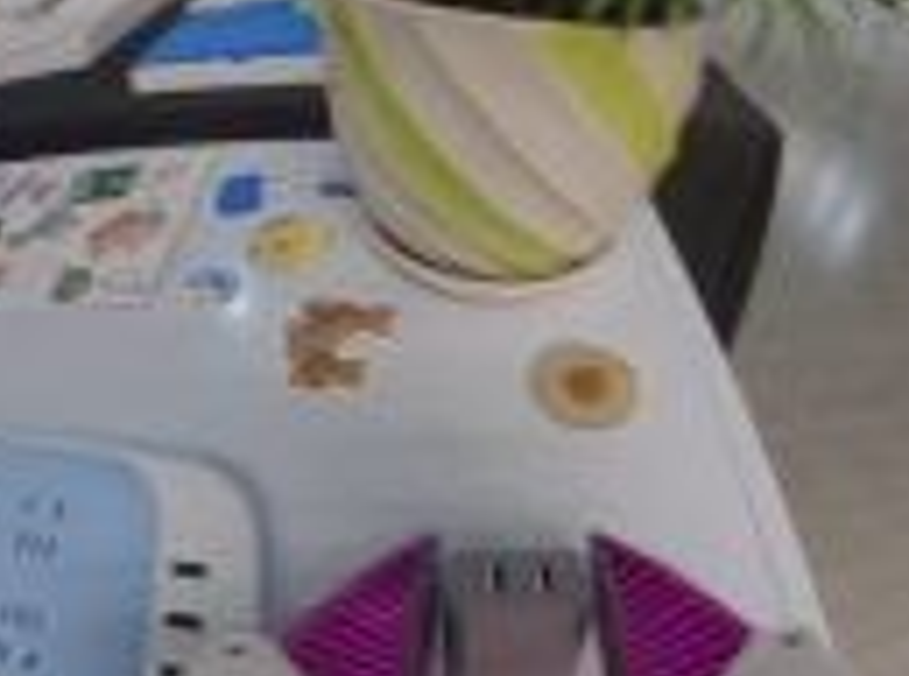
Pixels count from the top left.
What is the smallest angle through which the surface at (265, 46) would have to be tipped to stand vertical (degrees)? 88
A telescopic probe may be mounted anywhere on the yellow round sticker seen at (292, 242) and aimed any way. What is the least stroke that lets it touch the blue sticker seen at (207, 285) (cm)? 1.9
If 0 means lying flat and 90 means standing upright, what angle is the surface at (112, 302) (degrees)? 0
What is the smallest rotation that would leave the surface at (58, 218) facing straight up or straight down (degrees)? 1
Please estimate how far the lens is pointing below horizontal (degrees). 46
